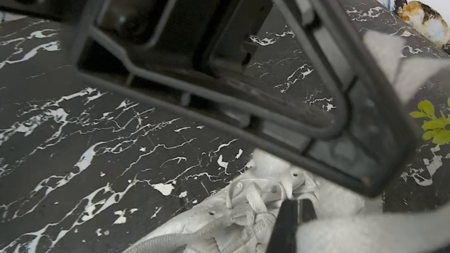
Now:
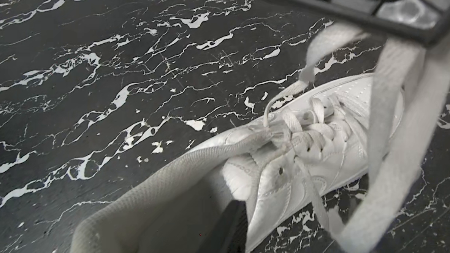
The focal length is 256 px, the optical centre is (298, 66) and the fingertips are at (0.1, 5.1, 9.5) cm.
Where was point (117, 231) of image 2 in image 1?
out of view
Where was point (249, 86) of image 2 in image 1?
[223, 143]
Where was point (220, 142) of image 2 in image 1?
[178, 229]
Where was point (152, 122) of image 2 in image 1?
[117, 186]
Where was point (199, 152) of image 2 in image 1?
[155, 241]
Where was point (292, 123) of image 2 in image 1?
[256, 203]
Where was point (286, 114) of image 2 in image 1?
[250, 193]
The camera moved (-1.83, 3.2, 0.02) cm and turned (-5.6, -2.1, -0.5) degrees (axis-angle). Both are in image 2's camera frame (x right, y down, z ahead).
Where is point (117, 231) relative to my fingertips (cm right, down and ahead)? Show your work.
Same point in image 1: out of view, so can't triangulate
Depth ≈ 14.7 cm
Right of the camera ≈ -10.4 cm
Down from the camera ≈ 8.9 cm
From the fingertips = (right, down, depth) - fingertips = (-10.4, 8.9, 14.7) - (0.1, 5.1, 9.5) = (-10.5, 3.8, 5.2) cm
Would closing now pinch that exact spot? no
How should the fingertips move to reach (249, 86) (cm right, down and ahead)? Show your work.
Same point in image 1: (223, 143)
Lens distortion: small, but non-square pixels can throw off triangulation
Depth ≈ 32.1 cm
Right of the camera ≈ -6.2 cm
Down from the camera ≈ 2.3 cm
From the fingertips = (right, down, depth) - fingertips = (-6.2, 2.3, 32.1) - (0.1, 5.1, 9.5) = (-6.3, -2.8, 22.6) cm
Would closing now pinch that exact spot? no
